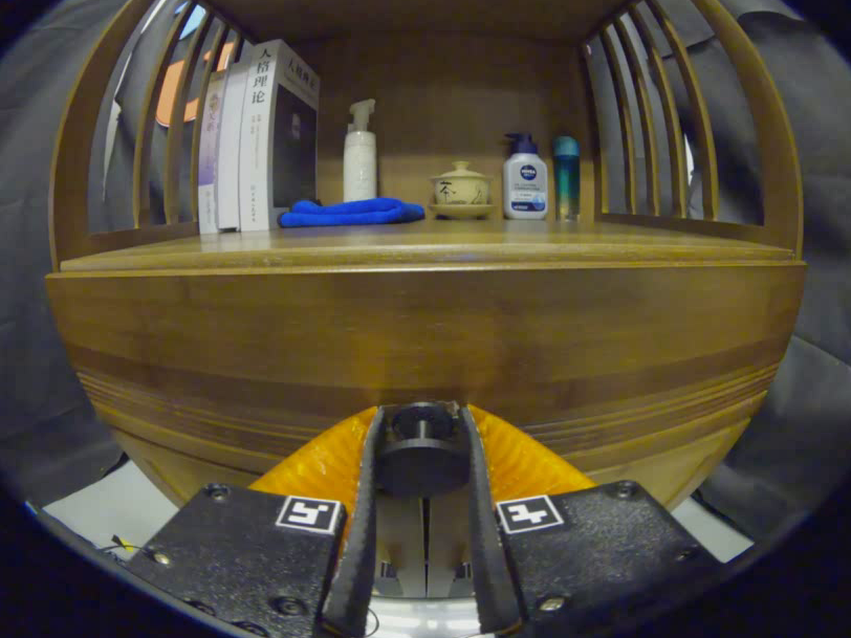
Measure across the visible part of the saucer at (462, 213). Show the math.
Real size ≈ 6.9 cm
Opposite edges: (433, 210), (489, 211)
Apparent size = √((489 − 433)² + (211 − 210)²) = 56 px
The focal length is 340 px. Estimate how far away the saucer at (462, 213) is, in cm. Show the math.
Depth = focal length × real size ÷ apparent size = 340 × 6.9 ÷ 56 = 41.9 cm
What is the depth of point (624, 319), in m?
0.13
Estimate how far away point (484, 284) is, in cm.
12.4
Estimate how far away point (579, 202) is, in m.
0.45
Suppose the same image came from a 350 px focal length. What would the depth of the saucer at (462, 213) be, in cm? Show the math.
Depth = focal length × real size ÷ apparent size = 350 × 6.9 ÷ 56 = 43.1 cm
